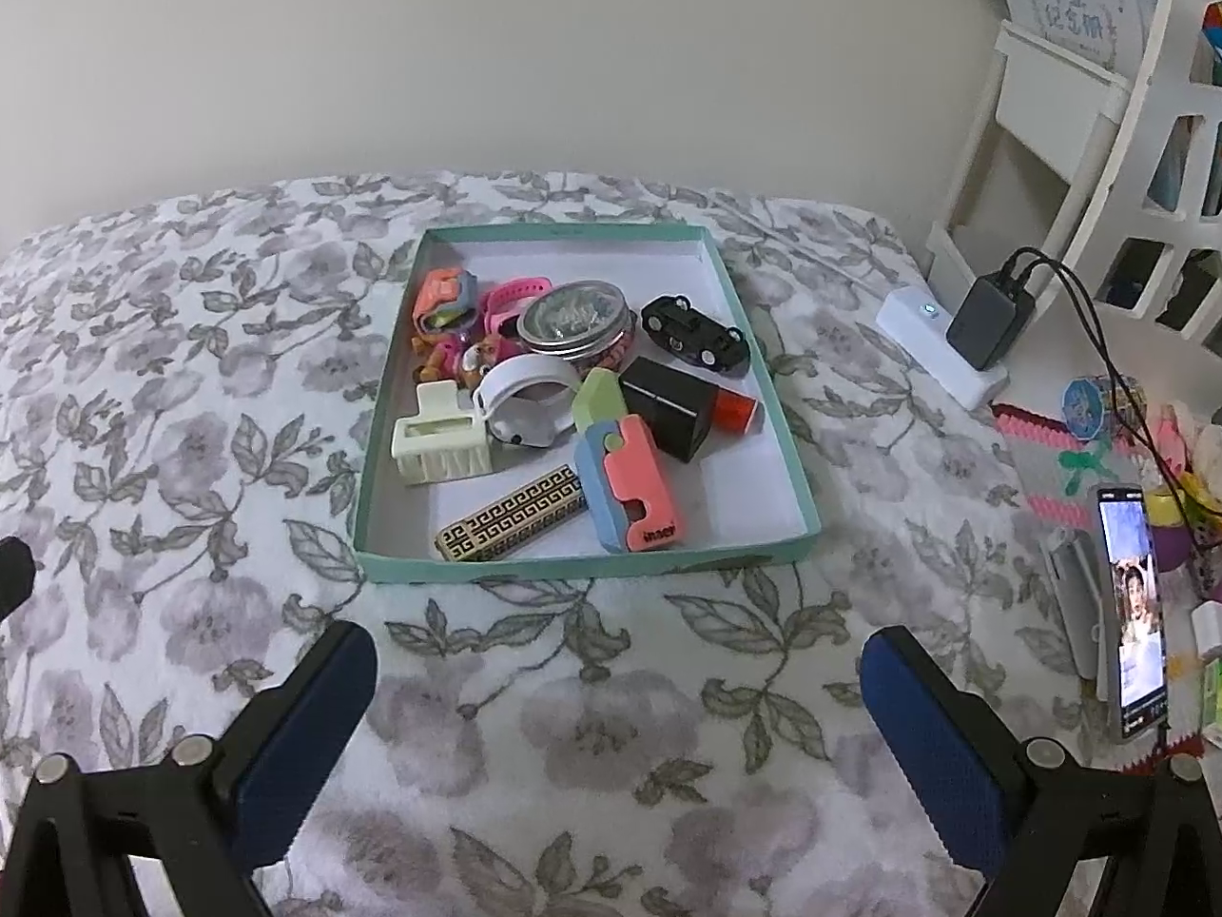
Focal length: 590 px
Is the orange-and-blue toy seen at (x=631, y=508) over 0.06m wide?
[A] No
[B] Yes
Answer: A
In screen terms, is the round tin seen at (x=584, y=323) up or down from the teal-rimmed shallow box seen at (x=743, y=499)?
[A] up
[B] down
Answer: A
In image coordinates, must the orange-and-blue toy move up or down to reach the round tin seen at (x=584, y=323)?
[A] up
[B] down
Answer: A
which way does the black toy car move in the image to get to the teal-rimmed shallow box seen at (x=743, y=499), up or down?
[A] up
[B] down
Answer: B
